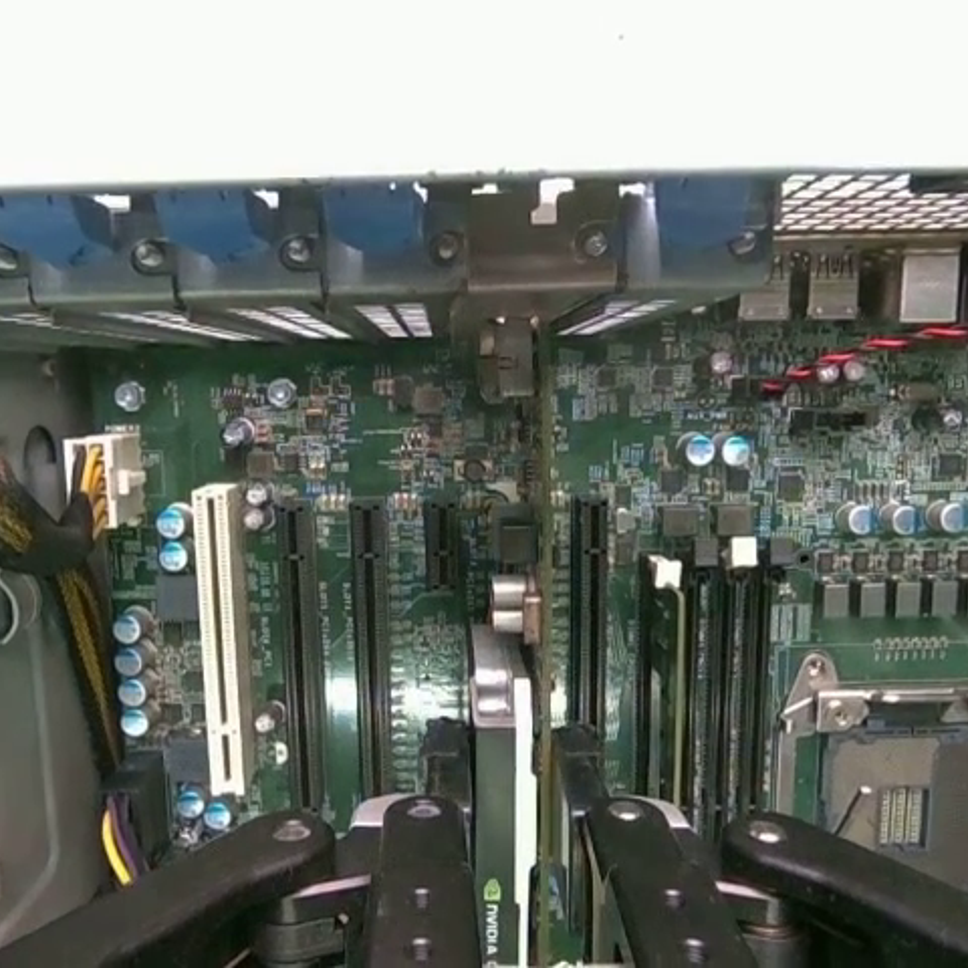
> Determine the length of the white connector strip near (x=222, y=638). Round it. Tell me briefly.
Roughly 9 cm.
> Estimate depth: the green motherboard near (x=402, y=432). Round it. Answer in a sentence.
I'd say 22 cm.
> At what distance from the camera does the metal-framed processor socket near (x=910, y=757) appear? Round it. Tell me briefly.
23 cm.
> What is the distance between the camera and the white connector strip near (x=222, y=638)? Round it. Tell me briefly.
Somewhere near 22 cm.
